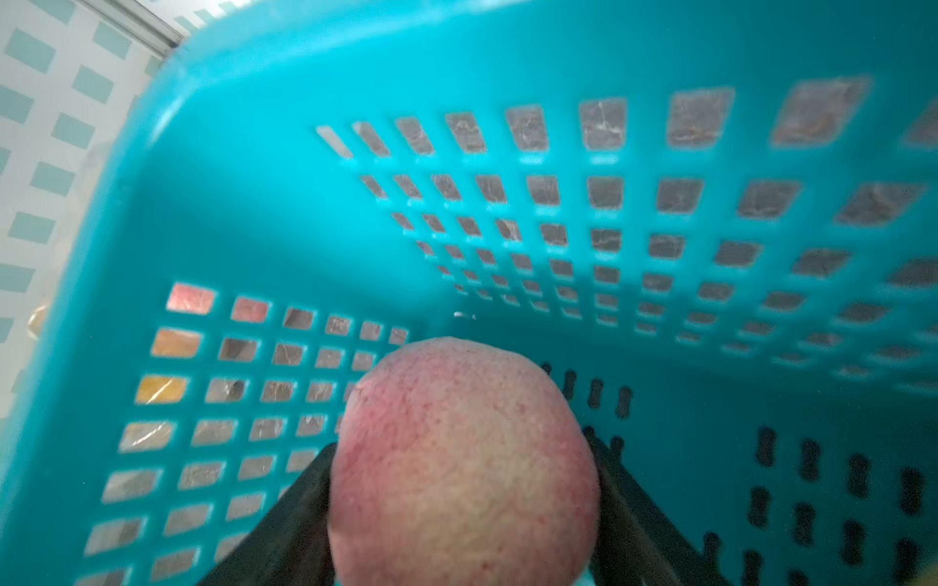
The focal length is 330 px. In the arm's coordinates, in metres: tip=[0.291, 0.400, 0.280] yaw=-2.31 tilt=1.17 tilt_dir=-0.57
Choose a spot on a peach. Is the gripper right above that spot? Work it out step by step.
Peach: at (464, 497)
Where the gripper would land: (464, 470)
Offset right in the picture ≈ 0.009 m
Offset up in the picture ≈ -0.009 m
Picture right, in the arm's axes = (cos(yaw), sin(yaw)) = (cos(-2.31), sin(-2.31)) = (-0.674, -0.739)
Picture up, in the arm's axes = (-sin(yaw), cos(yaw)) = (0.739, -0.674)
Move = offset right × picture right + offset up × picture up = 0.009 × (-0.674, -0.739) + (-0.009) × (0.739, -0.674) = (-0.013, -0.001) m
New position = tip + move = (0.291, 0.400) + (-0.013, -0.001) = (0.278, 0.399) m
Distance to move = √((-0.013)² + (-0.001)²) = 0.013 m
Lined up (within 0.02 m)? 0.013 < 0.02, so yes
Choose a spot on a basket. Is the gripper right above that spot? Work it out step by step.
Basket: at (630, 192)
Where the gripper would land: (464, 470)
Offset right in the picture ≈ 0.056 m
Offset up in the picture ≈ 0.039 m
Picture right, in the arm's axes = (cos(yaw), sin(yaw)) = (cos(-2.31), sin(-2.31)) = (-0.674, -0.739)
Picture up, in the arm's axes = (-sin(yaw), cos(yaw)) = (0.739, -0.674)
Move = offset right × picture right + offset up × picture up = 0.056 × (-0.674, -0.739) + 0.039 × (0.739, -0.674) = (-0.009, -0.068) m
New position = tip + move = (0.291, 0.400) + (-0.009, -0.068) = (0.282, 0.332) m
Distance to move = √((-0.009)² + (-0.068)²) = 0.069 m
Lined up (within 0.02 m)? 0.069 ≥ 0.02, so no
